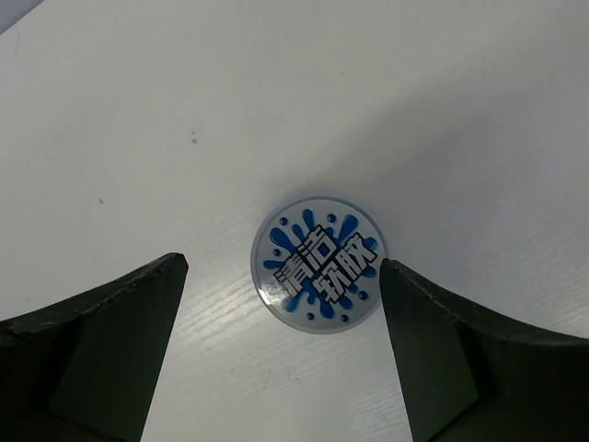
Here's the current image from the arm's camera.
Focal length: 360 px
Seen from the camera, the surface at (462, 383) lies at a depth of 76 millimeters.
The camera is separated from the surface at (49, 24) by 256 millimeters.
Measured in 3D, the distance from the surface at (367, 16) to the surface at (352, 79) is 39 millimeters.
